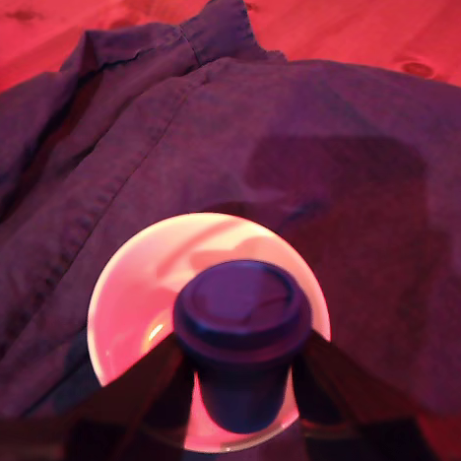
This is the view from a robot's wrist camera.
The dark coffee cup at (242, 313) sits 3.9 in from the camera.
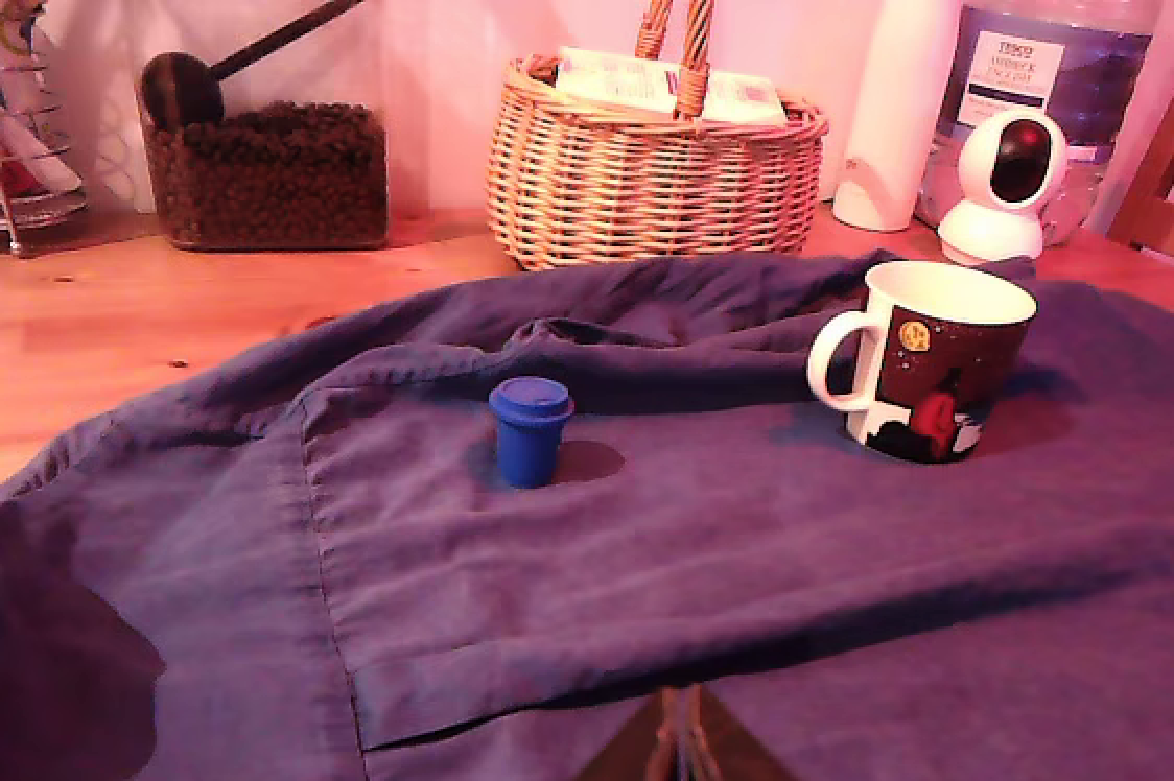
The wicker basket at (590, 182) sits 20.6 in from the camera.
